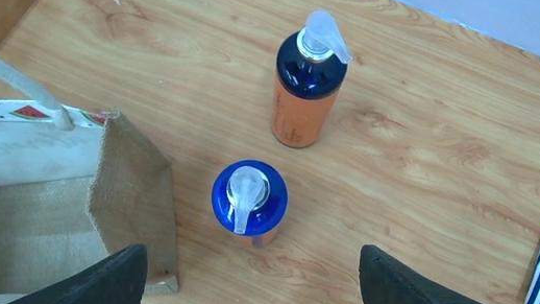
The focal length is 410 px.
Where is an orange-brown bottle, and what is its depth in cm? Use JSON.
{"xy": [315, 56], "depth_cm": 28.5}
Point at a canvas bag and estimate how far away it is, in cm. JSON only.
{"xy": [50, 185], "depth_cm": 42.1}
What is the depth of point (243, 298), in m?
0.408
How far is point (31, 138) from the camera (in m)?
0.337
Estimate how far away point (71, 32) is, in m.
0.456
